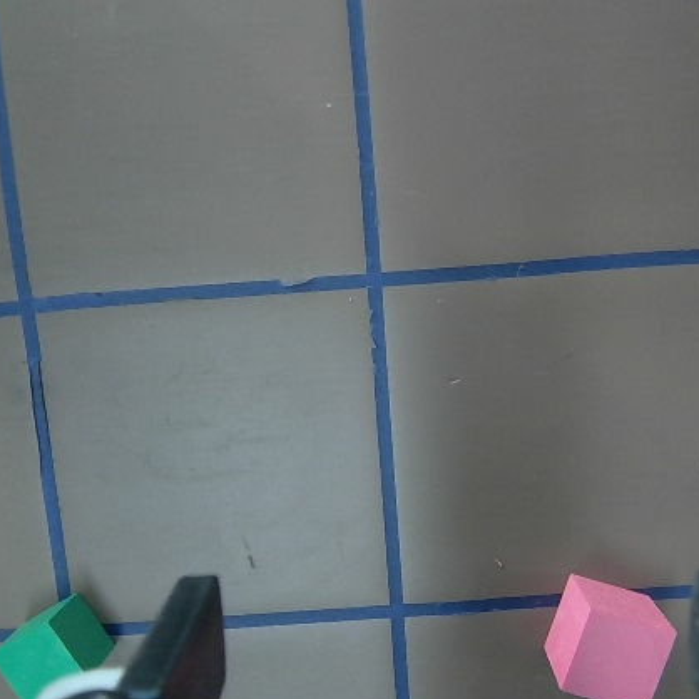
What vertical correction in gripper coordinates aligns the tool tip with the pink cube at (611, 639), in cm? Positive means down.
+18
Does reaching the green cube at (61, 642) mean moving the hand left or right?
left
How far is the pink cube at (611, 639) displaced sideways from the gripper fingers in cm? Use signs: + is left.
-12
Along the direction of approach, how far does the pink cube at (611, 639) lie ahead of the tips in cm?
31
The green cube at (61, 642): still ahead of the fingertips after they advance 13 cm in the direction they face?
Yes.
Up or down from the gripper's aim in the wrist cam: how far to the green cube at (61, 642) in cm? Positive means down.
+19
